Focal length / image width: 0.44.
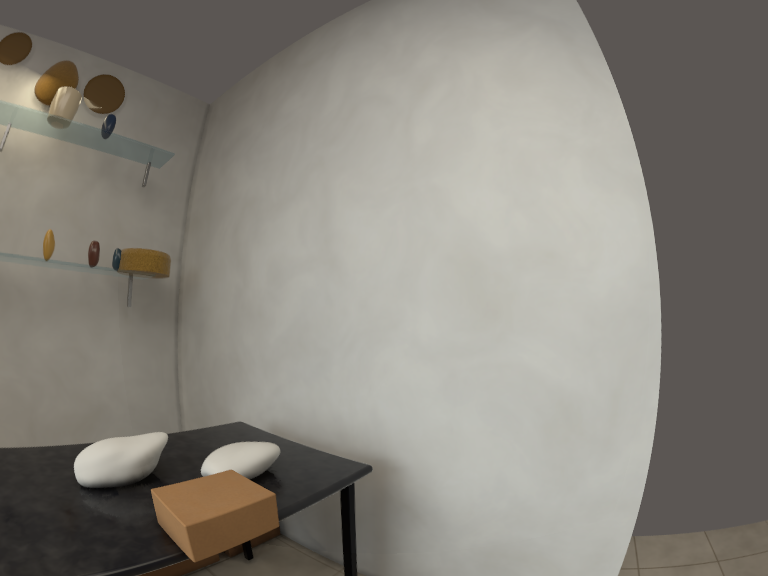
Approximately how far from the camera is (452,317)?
3.619 feet

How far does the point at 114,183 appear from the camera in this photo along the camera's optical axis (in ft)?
5.752

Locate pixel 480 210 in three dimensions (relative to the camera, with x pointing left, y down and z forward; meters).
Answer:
(-0.323, -0.260, 1.082)

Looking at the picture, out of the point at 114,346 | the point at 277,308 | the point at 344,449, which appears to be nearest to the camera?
the point at 344,449

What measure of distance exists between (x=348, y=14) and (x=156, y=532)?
8.046 feet

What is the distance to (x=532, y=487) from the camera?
0.885 metres

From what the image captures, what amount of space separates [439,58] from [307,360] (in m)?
1.447

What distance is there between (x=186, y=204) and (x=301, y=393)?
1.834 meters

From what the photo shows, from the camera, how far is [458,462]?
1031mm

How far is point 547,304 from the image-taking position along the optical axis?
0.940 meters

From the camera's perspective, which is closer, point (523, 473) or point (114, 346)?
point (523, 473)

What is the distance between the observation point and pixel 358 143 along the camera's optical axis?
4.590ft

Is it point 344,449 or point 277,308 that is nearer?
point 344,449

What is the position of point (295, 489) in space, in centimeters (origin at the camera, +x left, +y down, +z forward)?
(23.6, 53.8, 77.1)

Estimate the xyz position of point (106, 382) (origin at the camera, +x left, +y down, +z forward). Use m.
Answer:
(1.851, 0.630, 1.661)

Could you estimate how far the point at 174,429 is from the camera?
6.743ft

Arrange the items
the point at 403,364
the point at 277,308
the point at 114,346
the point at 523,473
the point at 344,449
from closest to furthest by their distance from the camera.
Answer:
the point at 523,473 < the point at 403,364 < the point at 344,449 < the point at 277,308 < the point at 114,346

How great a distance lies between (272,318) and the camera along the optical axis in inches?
62.28

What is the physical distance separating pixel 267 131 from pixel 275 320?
113.6cm

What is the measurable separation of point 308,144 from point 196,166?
1373 millimetres

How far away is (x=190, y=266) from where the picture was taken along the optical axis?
2.144 metres

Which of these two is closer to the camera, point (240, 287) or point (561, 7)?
point (561, 7)

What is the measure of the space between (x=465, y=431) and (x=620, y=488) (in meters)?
0.565
